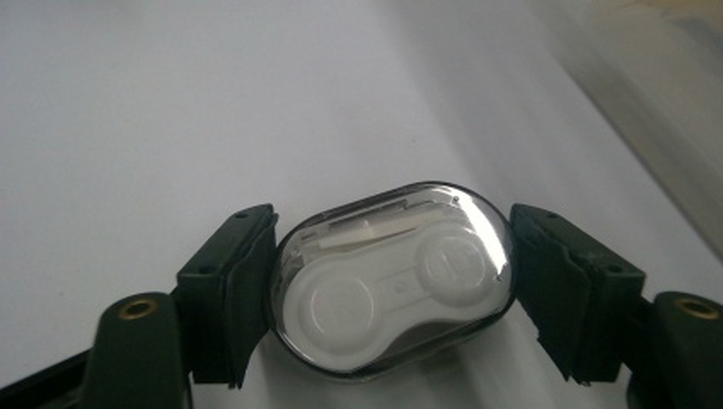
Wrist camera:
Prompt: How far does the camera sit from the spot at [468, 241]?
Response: About 3.1 inches

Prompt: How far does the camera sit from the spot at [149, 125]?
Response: About 5.2 inches

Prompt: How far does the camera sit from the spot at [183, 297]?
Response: About 2.4 inches

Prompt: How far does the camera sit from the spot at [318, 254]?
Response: About 3.0 inches

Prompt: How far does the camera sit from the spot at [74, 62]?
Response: About 5.6 inches

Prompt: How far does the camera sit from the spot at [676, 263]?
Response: About 4.6 inches

